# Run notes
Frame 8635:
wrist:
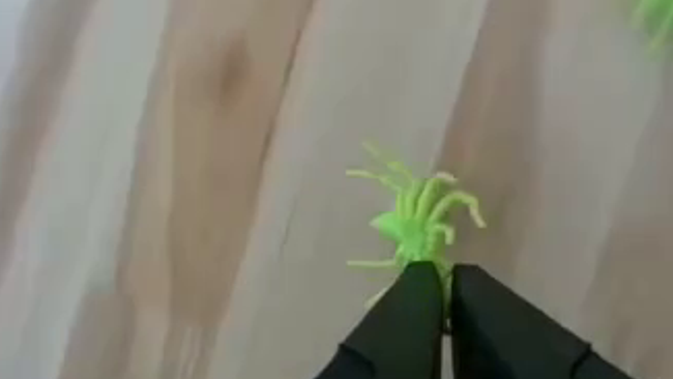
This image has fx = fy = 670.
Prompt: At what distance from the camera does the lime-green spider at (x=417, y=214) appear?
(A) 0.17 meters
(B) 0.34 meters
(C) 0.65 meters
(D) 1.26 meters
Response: (A) 0.17 meters

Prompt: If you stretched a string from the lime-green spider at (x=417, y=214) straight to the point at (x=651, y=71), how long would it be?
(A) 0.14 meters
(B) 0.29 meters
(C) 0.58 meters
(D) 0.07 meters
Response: (D) 0.07 meters

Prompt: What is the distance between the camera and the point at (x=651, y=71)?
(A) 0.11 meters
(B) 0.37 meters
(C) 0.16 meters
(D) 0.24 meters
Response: (C) 0.16 meters

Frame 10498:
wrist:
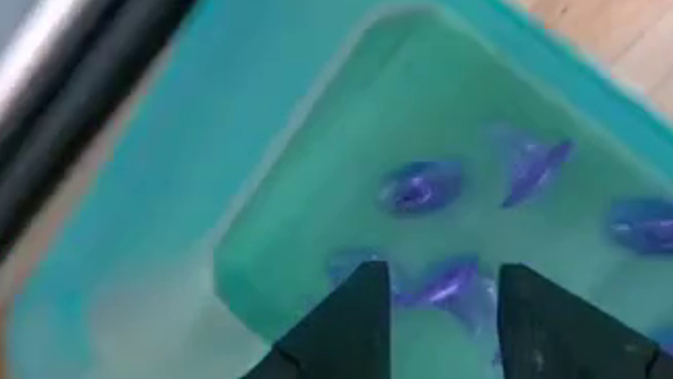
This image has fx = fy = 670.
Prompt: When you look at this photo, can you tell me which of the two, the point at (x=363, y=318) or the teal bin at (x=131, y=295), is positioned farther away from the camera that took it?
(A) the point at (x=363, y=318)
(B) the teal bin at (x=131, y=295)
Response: (B) the teal bin at (x=131, y=295)

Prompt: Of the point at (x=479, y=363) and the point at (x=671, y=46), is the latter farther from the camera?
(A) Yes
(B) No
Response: (B) No

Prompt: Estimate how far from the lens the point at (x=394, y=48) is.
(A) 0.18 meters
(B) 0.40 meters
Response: (A) 0.18 meters

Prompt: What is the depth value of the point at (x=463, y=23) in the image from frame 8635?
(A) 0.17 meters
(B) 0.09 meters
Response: (A) 0.17 meters

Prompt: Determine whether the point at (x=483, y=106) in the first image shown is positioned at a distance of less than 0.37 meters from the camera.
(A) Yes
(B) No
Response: (A) Yes

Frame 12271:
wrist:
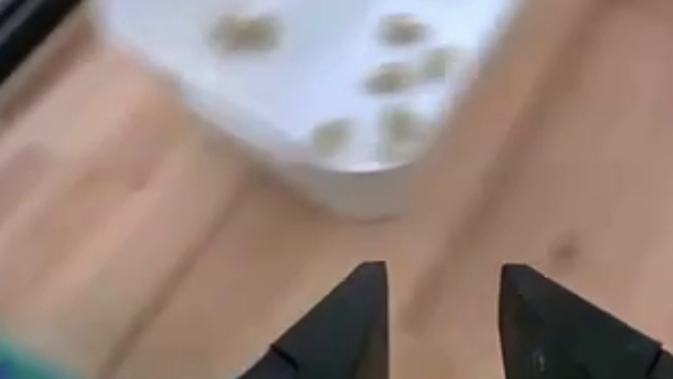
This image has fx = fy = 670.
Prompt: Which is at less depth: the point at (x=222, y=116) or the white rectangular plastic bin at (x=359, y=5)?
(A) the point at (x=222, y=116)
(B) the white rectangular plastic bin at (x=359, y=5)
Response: (A) the point at (x=222, y=116)

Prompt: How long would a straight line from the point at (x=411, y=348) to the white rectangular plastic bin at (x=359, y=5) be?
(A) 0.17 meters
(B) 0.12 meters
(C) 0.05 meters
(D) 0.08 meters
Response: (A) 0.17 meters

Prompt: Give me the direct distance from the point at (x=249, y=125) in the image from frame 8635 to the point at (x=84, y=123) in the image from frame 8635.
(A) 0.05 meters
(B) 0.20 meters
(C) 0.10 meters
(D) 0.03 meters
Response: (A) 0.05 meters

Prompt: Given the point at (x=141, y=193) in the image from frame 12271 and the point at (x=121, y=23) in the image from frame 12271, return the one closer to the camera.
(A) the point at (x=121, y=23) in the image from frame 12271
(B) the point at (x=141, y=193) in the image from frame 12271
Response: (A) the point at (x=121, y=23) in the image from frame 12271

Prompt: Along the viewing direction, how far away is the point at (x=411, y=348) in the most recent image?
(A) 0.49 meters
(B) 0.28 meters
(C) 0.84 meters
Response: (B) 0.28 meters

